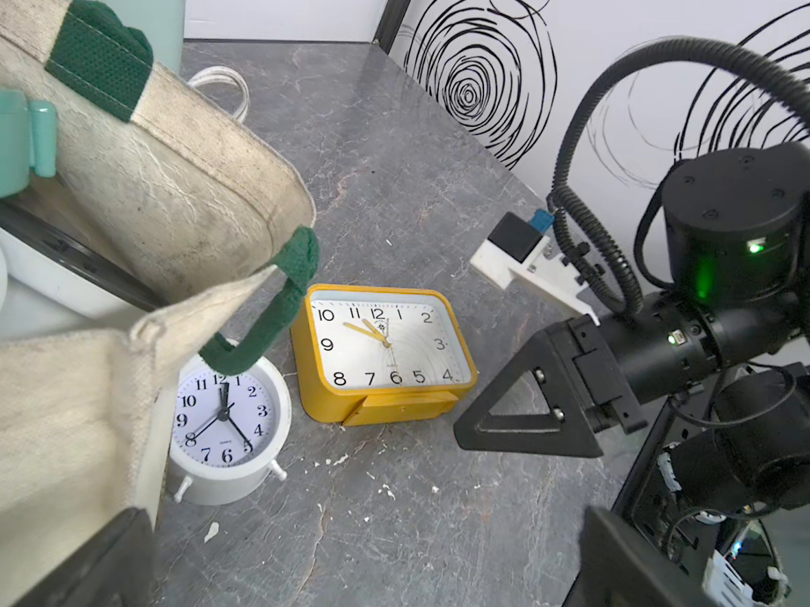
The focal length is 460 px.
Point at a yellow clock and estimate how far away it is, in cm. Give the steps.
Position in the image: (382, 356)
Opposite edges: (378, 288), (389, 421)
Size in pixels = √((389 − 378)² + (421 − 288)²) = 133 px
Real size ≈ 11.1 cm
Depth = focal length × real size ÷ size in pixels = 460 × 11.1 ÷ 133 = 38.4 cm
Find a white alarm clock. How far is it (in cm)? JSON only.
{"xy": [231, 411], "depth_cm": 30.4}
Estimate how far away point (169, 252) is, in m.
0.27
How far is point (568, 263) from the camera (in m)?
0.32
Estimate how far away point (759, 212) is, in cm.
21.3
